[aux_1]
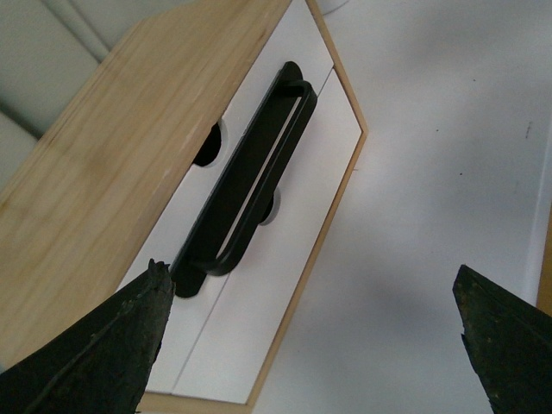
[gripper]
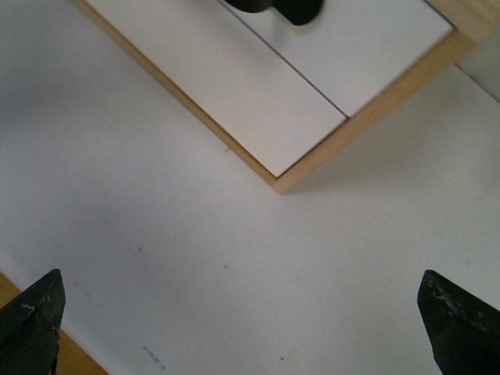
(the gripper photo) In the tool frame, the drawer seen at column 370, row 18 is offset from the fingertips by 7.5 centimeters to the right, 3.6 centimeters up and 14.4 centimeters forward.
